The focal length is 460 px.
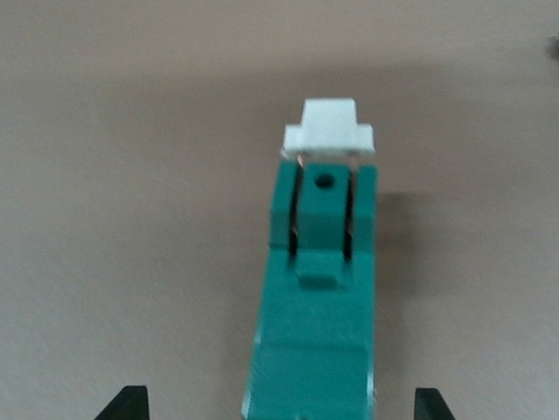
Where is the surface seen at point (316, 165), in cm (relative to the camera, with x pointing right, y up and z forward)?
(1.6, 1.8, 19.0)

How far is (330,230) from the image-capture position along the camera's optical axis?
176mm

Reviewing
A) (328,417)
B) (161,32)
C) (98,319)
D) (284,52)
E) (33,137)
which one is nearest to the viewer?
(328,417)

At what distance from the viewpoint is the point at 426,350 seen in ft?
0.60

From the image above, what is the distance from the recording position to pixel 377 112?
0.28 meters

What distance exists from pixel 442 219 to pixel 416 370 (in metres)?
0.08

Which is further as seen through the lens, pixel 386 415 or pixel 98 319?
pixel 98 319

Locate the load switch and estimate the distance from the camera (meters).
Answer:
[318, 307], 0.169 meters

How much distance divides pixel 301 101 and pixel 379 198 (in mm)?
92

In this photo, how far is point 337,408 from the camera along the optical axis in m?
0.15

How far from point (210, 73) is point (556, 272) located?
9.62 inches

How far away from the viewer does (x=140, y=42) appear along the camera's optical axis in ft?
1.16

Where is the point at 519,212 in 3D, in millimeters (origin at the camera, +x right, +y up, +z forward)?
(121, -1, 221)

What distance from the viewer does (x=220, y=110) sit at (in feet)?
0.97

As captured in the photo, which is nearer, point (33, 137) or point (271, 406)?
point (271, 406)

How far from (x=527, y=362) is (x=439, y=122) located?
5.79 inches

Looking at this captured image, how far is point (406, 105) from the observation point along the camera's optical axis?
11.04 inches

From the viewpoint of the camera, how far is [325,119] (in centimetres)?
20.2
